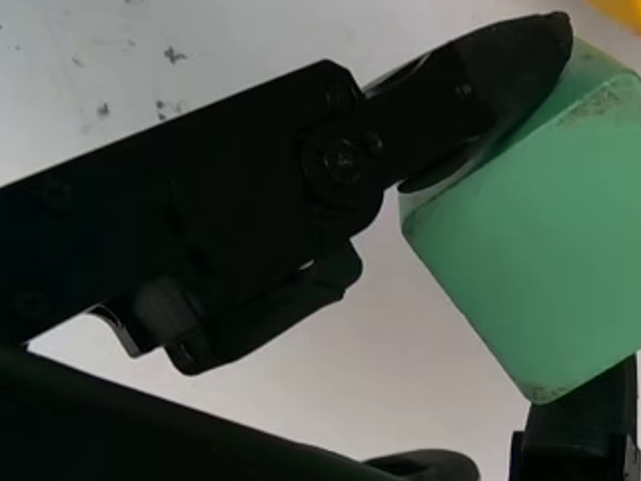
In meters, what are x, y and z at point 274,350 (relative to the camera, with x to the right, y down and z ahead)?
(-0.019, 0.048, 0.345)

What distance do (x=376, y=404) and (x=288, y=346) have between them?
57 mm

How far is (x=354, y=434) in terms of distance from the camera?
379 mm

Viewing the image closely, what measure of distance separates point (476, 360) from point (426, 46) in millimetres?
153

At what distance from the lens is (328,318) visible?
0.342m

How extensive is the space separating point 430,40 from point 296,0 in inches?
1.92

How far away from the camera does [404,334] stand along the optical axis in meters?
0.351

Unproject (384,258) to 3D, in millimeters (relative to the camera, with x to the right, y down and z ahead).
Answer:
(27, 8, 329)

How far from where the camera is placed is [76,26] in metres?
0.269

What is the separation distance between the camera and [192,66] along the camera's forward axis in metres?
0.280

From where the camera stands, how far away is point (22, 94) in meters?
0.278

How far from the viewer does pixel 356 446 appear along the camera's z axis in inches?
15.09

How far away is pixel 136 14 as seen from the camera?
0.885 feet

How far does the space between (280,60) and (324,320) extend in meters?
0.113

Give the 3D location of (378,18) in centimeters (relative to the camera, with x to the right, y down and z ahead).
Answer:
(2.1, -7.6, 28.0)

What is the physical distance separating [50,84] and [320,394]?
17.1cm

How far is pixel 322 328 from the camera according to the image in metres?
0.344
